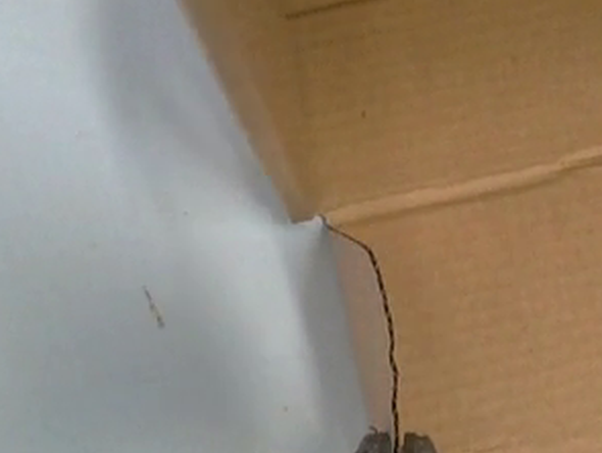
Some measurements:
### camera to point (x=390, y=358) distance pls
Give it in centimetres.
17.0

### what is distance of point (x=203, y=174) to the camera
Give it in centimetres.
18.6

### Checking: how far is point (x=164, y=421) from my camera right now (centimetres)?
17.5

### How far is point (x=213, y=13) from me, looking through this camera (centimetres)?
10.5

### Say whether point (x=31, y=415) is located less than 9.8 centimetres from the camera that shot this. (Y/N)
N.

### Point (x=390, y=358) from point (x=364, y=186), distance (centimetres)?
3.8

